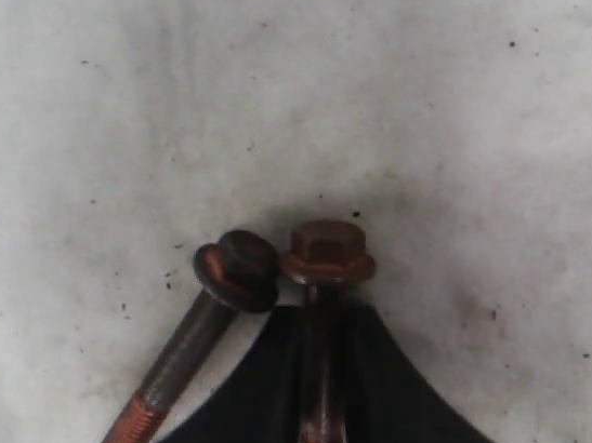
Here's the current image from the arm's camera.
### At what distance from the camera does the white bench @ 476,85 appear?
0.107 m

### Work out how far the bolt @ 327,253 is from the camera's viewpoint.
0.105 m

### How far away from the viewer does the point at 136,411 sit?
0.131 m

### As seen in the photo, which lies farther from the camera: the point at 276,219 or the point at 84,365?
The point at 84,365

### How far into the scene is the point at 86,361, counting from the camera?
0.143 m

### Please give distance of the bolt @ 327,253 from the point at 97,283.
0.065 m

